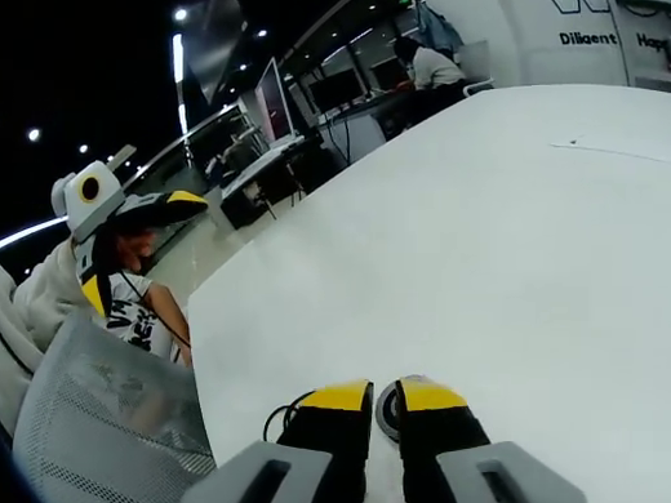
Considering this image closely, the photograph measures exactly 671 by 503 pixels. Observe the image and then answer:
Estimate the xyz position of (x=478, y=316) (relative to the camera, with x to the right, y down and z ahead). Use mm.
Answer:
(100, 47, 170)

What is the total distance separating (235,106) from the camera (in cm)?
431.8

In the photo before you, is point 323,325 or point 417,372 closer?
point 417,372

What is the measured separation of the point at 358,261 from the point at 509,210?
174 mm

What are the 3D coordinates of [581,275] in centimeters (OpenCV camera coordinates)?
(17.7, 1.8, 13.9)

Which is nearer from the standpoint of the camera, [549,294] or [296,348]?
[549,294]

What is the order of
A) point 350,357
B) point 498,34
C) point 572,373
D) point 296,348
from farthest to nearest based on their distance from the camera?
point 498,34
point 296,348
point 350,357
point 572,373

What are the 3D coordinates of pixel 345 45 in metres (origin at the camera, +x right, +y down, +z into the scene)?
(0.018, -3.222, 3.406)

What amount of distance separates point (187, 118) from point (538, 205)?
213.90 inches

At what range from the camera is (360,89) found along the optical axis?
257.5cm

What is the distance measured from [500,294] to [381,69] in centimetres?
375.7

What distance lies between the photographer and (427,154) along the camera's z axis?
47.7 cm

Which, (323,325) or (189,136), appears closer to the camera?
(323,325)

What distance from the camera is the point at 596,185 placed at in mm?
186

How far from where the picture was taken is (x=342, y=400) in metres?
0.087

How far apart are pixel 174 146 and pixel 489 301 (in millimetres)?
5533

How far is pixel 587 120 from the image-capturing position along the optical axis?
0.965 ft

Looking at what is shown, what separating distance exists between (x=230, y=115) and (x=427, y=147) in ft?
16.229

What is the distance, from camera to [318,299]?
286 millimetres

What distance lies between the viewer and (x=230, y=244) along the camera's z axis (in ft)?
11.127

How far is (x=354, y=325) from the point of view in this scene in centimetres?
22.9

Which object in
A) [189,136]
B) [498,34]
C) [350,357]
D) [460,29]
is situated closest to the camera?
[350,357]

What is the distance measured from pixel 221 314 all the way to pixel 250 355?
0.444 ft
